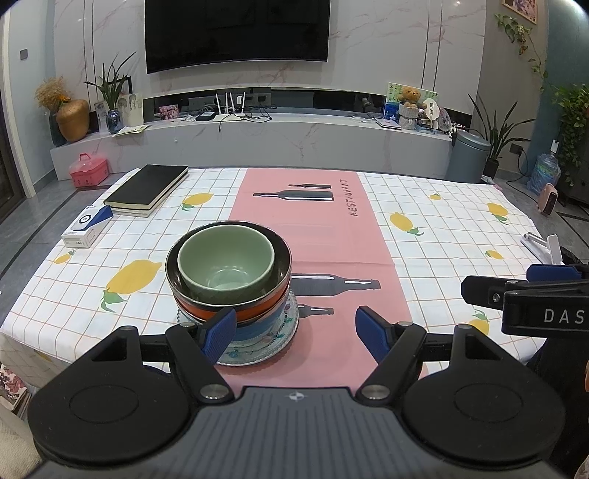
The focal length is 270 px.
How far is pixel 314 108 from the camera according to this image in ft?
5.729

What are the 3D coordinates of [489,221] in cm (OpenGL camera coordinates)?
(49.0, 6.4, -56.6)

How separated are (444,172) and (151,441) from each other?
2045mm

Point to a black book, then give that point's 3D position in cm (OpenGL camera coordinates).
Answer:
(147,188), at (-35.2, 13.8, -57.6)

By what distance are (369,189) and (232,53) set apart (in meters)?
1.422

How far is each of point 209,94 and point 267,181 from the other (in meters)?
1.422

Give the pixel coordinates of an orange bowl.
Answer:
(253,312)

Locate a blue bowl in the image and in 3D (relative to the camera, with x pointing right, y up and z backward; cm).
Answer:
[258,330], at (-3.6, -8.1, -25.5)

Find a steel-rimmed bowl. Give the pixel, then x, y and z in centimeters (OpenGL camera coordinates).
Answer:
(280, 265), at (-1.5, -1.9, -26.5)

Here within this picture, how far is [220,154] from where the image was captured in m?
1.661

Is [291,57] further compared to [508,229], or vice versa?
[291,57]

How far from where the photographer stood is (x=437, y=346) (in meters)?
0.086

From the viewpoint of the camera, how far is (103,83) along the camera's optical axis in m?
1.359

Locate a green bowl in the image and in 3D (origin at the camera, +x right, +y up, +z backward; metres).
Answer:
(226,265), at (-0.076, -0.021, -0.296)

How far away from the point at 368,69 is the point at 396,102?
0.992 feet

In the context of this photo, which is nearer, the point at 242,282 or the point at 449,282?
the point at 242,282

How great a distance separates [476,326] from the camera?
333mm

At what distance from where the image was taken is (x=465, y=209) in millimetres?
602

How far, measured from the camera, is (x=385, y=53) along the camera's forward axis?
1.429 metres

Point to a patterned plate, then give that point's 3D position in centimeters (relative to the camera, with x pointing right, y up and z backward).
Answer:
(287,332), at (-0.9, -9.8, -30.6)

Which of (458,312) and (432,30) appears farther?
(432,30)

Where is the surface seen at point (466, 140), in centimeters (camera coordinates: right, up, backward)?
(105.7, 65.3, -136.3)

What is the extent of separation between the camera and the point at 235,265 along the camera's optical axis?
0.296 meters
